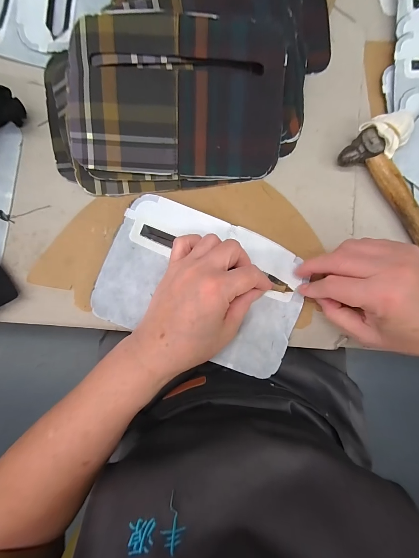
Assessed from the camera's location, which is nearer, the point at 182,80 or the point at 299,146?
the point at 182,80

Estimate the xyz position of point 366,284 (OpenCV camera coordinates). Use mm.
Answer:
(119, 4, 192)

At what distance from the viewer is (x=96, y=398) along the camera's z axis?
202mm

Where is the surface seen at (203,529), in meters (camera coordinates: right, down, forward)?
(-0.004, 0.171, 0.173)

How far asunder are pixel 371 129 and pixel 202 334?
0.262 m

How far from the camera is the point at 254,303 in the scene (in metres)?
0.252

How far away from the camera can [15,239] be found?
23.6 centimetres

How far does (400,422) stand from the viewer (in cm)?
121.8

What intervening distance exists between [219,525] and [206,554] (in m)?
0.016

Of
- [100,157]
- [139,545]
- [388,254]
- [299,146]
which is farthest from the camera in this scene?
[299,146]

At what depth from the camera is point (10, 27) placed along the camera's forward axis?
24.3 centimetres

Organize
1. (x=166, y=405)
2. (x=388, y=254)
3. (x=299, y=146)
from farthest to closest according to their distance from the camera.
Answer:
(x=166, y=405)
(x=299, y=146)
(x=388, y=254)

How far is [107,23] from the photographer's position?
218 millimetres

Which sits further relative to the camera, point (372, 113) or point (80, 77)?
point (372, 113)

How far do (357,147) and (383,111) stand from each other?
2.67 inches

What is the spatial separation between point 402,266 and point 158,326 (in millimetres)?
194

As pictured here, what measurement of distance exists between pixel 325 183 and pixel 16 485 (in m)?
0.385

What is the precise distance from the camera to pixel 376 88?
279 millimetres

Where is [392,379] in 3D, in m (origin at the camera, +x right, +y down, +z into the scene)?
(0.896, 0.491, 1.244)

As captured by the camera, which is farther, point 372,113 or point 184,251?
point 372,113

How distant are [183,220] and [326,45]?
0.250 meters

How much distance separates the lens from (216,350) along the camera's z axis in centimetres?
21.3

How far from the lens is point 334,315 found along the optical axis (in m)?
0.234
